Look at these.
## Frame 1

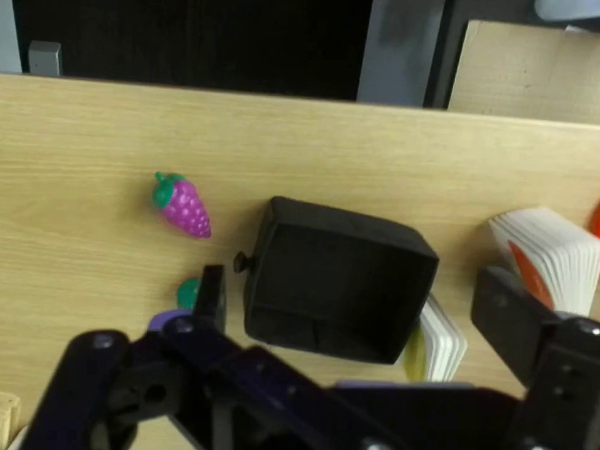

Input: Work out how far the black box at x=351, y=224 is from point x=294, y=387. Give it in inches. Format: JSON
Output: {"estimate_in": 14.4}
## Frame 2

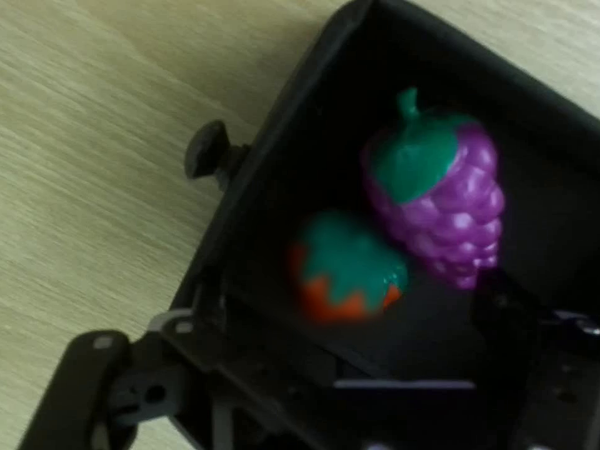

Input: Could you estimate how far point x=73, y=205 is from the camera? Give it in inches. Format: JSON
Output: {"estimate_in": 8.5}
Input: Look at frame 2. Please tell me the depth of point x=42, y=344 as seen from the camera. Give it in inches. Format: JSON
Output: {"estimate_in": 9.8}
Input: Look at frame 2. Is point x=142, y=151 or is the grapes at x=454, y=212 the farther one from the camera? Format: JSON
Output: {"estimate": "point x=142, y=151"}
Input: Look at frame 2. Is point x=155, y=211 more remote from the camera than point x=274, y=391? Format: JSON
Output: {"estimate": true}
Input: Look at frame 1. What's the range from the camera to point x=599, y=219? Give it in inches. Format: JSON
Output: {"estimate_in": 20.4}
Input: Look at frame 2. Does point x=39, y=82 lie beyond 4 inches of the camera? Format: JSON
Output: {"estimate": true}
